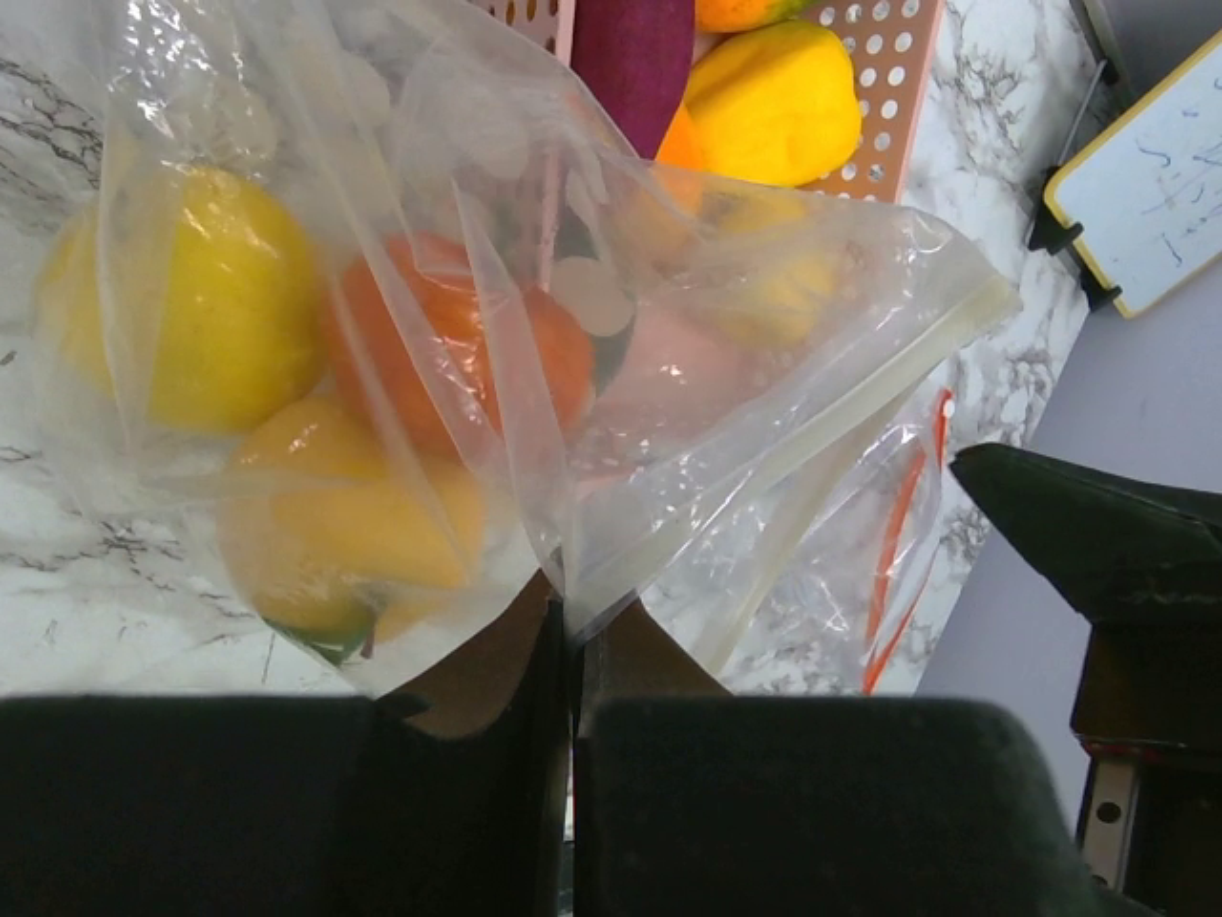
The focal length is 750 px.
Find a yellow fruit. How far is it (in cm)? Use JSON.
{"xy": [214, 281], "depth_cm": 20.9}
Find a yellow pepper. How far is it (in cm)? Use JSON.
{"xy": [770, 100], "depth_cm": 33.0}
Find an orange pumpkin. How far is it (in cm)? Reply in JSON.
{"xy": [447, 297], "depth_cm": 21.4}
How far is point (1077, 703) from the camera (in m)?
0.213
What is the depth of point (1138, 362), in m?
0.774
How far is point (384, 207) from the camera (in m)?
0.225
